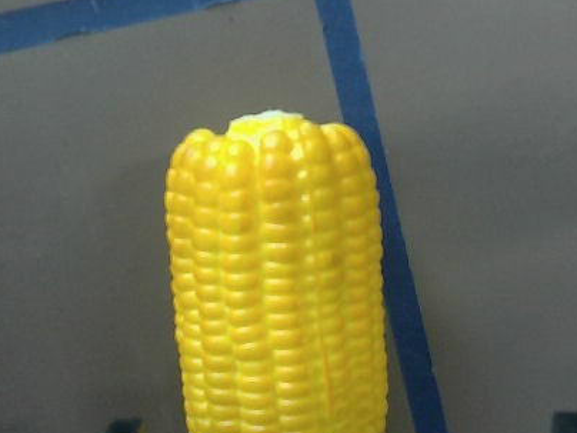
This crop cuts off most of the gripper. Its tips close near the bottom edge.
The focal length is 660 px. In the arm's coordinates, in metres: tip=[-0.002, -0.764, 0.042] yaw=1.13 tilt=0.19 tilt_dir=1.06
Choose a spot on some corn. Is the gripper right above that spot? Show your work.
Corn: at (270, 202)
Where the gripper would land: (343, 431)
Offset right in the image ≈ -0.019 m
Offset up in the image ≈ 0.059 m
Image right, in the arm's axes = (cos(yaw), sin(yaw)) = (cos(1.13), sin(1.13)) = (0.427, 0.904)
Image up, in the arm's axes = (-sin(yaw), cos(yaw)) = (-0.904, 0.427)
Move = offset right × image right + offset up × image up = -0.019 × (0.427, 0.904) + 0.059 × (-0.904, 0.427) = (-0.061, 0.008) m
Target = tip + move = (-0.002, -0.764) + (-0.061, 0.008) = (-0.063, -0.756) m
Length of the move = √((-0.061)² + 0.008²) = 0.062 m
Lined up (within 0.02 m)? 0.062 ≥ 0.02, so no
